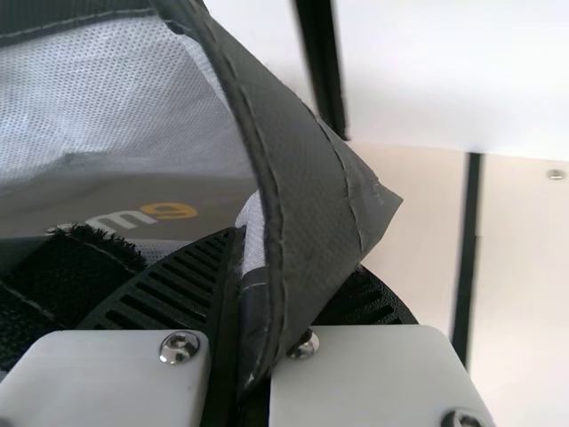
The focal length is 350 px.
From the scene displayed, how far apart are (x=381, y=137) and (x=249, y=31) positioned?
8.62 inches

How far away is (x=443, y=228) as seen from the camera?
0.42m

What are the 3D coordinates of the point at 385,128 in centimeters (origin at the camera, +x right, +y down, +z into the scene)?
(13.2, -11.1, 45.7)

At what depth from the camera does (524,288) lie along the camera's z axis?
0.37 meters

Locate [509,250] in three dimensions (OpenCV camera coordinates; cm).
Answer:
(25.4, 4.2, 39.0)

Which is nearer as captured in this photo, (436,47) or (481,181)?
(436,47)

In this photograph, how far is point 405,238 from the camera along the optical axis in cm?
42.3

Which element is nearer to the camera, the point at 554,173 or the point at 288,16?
the point at 288,16

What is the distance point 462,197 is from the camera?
429 millimetres

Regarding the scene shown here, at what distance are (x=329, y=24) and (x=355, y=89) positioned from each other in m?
0.09

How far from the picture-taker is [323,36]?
0.35 meters

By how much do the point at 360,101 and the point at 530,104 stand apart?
7.00 inches

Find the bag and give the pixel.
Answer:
(311,169)

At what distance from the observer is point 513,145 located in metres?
0.42

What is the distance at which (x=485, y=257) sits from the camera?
393mm

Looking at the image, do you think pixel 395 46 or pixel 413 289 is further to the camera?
pixel 413 289

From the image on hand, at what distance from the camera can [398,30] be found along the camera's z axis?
325 mm

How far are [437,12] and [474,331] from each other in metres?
0.31
